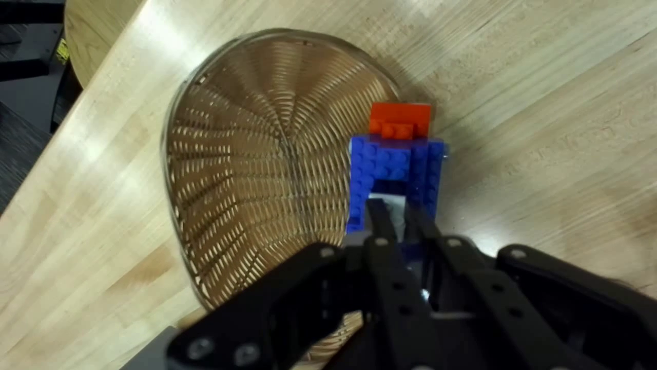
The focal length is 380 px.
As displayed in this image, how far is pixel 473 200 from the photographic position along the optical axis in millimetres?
265

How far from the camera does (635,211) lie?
235 mm

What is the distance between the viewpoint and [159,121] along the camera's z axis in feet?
1.10

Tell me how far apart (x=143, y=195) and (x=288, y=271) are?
0.32 metres

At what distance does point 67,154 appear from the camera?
39.5cm

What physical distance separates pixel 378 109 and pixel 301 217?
0.398 ft

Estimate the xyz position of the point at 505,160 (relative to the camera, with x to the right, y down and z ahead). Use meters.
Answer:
(0.116, -0.016, 0.248)

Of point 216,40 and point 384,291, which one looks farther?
point 216,40

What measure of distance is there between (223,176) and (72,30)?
0.70m

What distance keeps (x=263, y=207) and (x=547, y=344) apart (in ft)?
0.74

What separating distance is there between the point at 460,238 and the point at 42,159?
1.505ft

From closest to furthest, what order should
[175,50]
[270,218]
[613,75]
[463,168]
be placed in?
[613,75], [463,168], [270,218], [175,50]

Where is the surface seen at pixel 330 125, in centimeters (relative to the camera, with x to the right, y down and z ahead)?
(0.1, -4.0, 25.3)

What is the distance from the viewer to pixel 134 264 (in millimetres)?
428

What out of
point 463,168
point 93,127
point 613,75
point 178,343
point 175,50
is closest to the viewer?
point 178,343

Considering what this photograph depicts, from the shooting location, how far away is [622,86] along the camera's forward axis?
0.21m

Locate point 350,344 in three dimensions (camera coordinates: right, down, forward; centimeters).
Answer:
(0.5, 3.7, 8.7)

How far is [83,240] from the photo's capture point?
44.3 cm

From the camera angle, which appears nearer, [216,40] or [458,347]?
[458,347]

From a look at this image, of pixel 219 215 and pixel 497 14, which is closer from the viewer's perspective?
pixel 497 14

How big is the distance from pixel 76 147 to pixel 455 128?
36.9 cm

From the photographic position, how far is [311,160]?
26.6cm

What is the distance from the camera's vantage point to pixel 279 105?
0.822 feet
